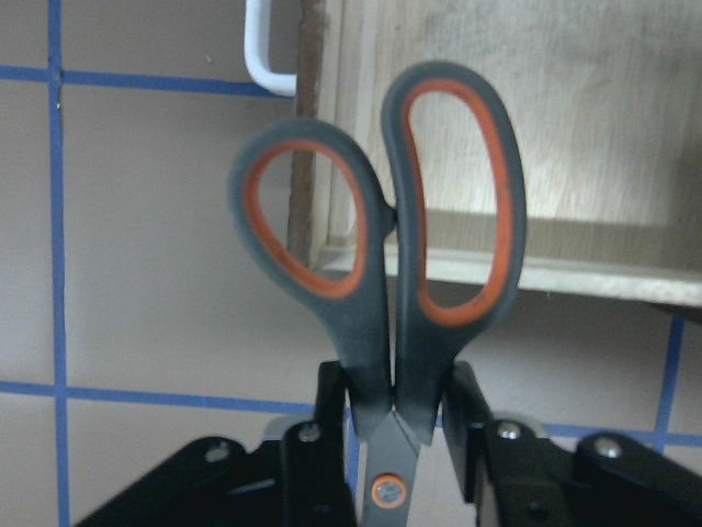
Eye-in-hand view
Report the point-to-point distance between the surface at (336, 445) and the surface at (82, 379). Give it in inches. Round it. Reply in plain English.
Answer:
The distance from the surface at (336, 445) to the surface at (82, 379) is 15 inches.
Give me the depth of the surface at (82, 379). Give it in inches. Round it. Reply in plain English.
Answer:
The scene depth at the surface at (82, 379) is 16 inches.
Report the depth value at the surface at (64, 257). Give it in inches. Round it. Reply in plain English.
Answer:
The surface at (64, 257) lies at roughly 16 inches from the camera.
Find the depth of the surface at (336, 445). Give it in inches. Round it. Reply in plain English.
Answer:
The image puts the surface at (336, 445) at a depth of 4 inches.
